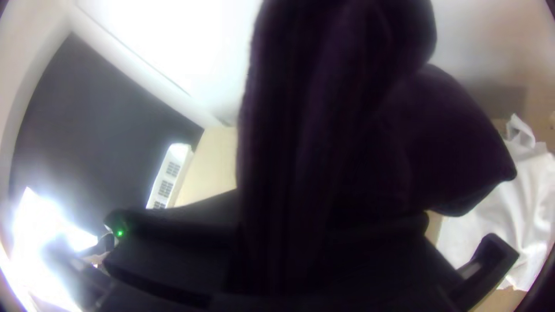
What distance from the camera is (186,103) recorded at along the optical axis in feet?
4.374

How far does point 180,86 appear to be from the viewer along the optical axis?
109.6 centimetres

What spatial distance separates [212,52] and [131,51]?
677 mm

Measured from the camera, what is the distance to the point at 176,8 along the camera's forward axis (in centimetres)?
50.9

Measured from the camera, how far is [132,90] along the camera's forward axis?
1317 mm

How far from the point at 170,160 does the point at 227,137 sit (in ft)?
2.066

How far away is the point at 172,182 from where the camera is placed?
1.085 meters

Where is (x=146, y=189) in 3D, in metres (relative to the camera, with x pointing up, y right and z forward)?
(-0.463, -1.073, 1.315)

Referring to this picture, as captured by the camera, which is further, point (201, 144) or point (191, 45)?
point (201, 144)

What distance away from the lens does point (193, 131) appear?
173.4 centimetres

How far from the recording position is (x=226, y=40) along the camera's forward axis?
600 millimetres

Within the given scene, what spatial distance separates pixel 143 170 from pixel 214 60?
1.203 meters

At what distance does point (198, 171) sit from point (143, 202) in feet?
3.401

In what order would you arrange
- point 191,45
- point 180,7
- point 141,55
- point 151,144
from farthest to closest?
point 151,144, point 141,55, point 191,45, point 180,7

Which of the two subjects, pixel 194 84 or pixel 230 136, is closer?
pixel 230 136

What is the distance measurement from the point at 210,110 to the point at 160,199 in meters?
0.669

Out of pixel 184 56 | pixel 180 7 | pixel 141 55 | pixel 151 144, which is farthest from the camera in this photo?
pixel 151 144

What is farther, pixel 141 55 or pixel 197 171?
pixel 141 55

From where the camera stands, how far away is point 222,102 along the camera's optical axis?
108.4 cm

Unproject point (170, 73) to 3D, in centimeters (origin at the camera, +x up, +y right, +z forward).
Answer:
(33.4, -60.7, 97.4)

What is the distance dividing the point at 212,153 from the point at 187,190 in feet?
0.632

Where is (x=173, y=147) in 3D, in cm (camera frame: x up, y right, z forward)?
(-8.6, -61.9, 106.4)

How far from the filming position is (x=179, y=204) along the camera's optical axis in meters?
0.701
